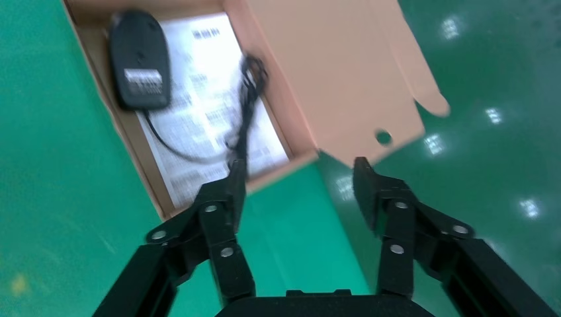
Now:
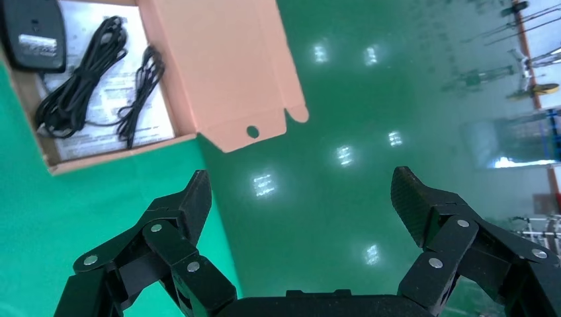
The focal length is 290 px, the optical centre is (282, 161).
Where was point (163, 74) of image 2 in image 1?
[266, 90]
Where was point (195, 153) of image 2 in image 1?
[313, 175]
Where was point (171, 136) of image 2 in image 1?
[286, 161]
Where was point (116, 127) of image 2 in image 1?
[224, 158]
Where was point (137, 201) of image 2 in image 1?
[259, 244]
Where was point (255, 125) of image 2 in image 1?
[384, 129]
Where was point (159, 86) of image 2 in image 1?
[263, 103]
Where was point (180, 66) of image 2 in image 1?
[286, 72]
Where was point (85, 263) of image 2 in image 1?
on the gripper
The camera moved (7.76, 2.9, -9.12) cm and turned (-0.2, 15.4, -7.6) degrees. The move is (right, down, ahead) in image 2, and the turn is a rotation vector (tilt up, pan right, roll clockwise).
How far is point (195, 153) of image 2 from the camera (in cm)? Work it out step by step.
Same point in image 1: (313, 175)
Lens distortion: small
Corrected for the turn = (313, 175) rotated by (0.2, -15.4, 7.6) degrees = (233, 173)
Shift in x = 233 - 195 = 38 px
Pixels from centre = 233 - 282 = -49 px
Depth = (focal length * move right - pixels from centre * move ahead) / shift = (290 * 7.76 - (-49) * (-9.12)) / 38 = (2250.4 - 446.88) / 38 = 1803.52 / 38 = 47.5 cm
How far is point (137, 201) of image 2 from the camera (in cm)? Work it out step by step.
Same point in image 1: (259, 244)
Lens distortion: small
Corrected for the turn = (259, 244) rotated by (0.2, -15.4, 7.6) degrees = (165, 239)
Shift in y = 239 - 201 = 38 px
Pixels from centre = 239 - 161 = 78 px
Depth = (focal length * move down - pixels from centre * move ahead) / shift = (290 * 2.9 - 78 * (-9.12)) / 38 = (841 - (-711.36)) / 38 = 1552.36 / 38 = 40.9 cm
